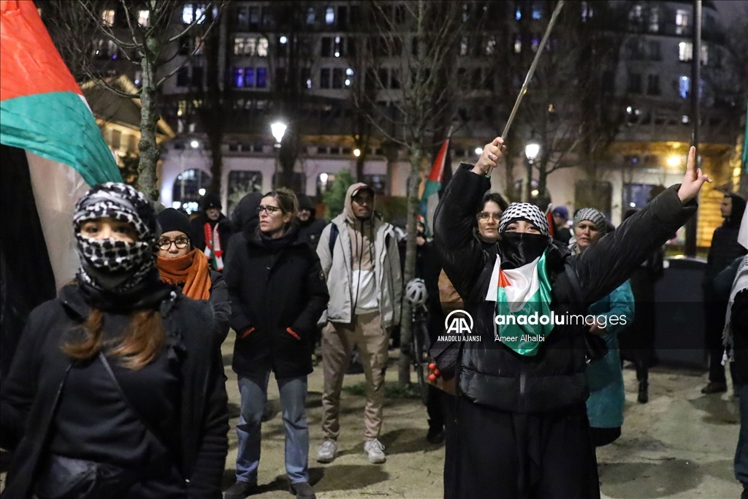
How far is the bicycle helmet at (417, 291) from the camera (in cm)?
792.6
